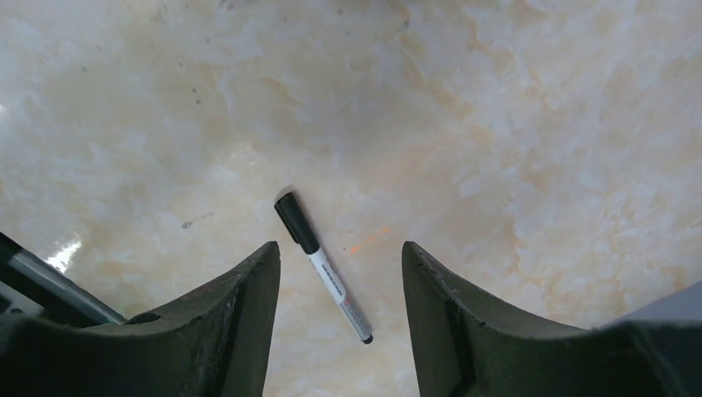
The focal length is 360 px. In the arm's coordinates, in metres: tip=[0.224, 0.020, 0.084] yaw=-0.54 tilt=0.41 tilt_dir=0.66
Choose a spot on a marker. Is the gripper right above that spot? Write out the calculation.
Marker: pixel (288, 210)
Going straight down, the gripper lands at: (325, 180)
Gap right in the image ≈ -0.022 m
Gap up in the image ≈ -0.016 m
Image right, in the arm's axes = (cos(yaw), sin(yaw)) = (cos(-0.54), sin(-0.54)) = (0.858, -0.514)
Image up, in the arm's axes = (-sin(yaw), cos(yaw)) = (0.514, 0.858)
Move = gap right * image right + gap up * image up = -0.022 * (0.858, -0.514) + (-0.016) * (0.514, 0.858) = (-0.027, -0.002) m
New position = tip + move = (0.224, 0.020) + (-0.027, -0.002) = (0.197, 0.018) m
Length of the move = sqrt((-0.027)^2 + (-0.002)^2) = 0.027 m
Lined up (within 0.02 m)? 0.027 >= 0.02, so no
